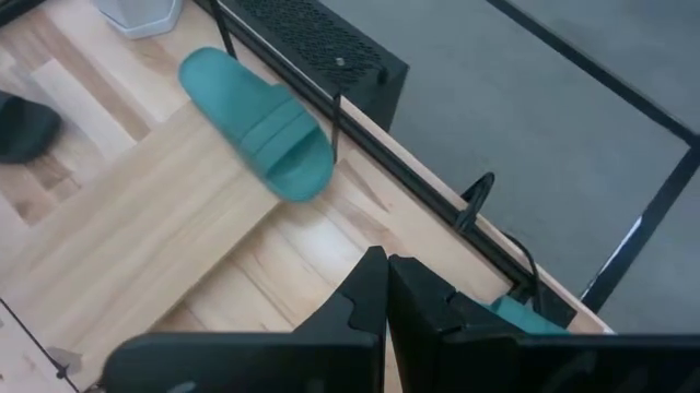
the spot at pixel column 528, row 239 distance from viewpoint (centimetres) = 132.9
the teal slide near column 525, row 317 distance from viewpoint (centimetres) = 36.3
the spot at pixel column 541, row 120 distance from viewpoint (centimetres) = 148.7
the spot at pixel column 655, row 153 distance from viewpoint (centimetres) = 145.1
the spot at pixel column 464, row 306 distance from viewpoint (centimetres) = 6.8
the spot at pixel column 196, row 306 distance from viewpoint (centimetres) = 45.3
